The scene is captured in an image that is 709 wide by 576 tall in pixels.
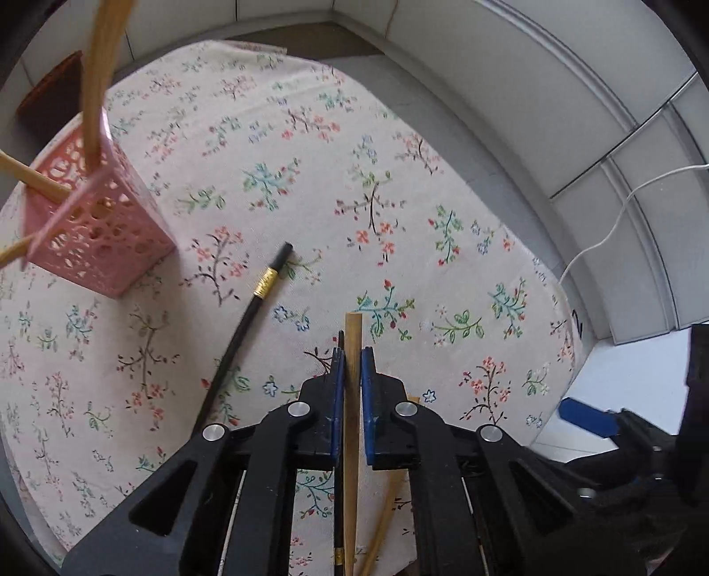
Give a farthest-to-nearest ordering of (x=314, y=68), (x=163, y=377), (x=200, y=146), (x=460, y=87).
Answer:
1. (x=460, y=87)
2. (x=314, y=68)
3. (x=200, y=146)
4. (x=163, y=377)

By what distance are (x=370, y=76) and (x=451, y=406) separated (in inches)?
34.42

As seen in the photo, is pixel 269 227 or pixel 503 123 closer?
pixel 269 227

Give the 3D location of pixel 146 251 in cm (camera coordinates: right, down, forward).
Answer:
(-13.8, -2.5, 14.1)

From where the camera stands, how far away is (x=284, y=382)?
15.8 cm

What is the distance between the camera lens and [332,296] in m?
0.18

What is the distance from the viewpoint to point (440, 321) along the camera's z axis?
0.19 meters

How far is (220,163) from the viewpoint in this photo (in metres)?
0.19

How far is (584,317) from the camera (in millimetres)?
550

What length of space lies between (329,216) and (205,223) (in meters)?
0.09

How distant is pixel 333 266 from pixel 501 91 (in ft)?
2.15

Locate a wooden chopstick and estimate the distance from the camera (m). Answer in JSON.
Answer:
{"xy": [353, 337], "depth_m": 0.121}

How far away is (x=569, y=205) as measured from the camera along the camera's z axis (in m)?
0.47

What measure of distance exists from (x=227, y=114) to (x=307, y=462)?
284 millimetres

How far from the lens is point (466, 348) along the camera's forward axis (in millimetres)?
186

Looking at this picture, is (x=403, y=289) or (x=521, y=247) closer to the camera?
(x=403, y=289)

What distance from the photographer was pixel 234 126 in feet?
0.67

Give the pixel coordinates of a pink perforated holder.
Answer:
(89, 213)

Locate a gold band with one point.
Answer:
[262, 293]

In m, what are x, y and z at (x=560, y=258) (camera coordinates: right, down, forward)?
(0.564, -0.085, 0.592)
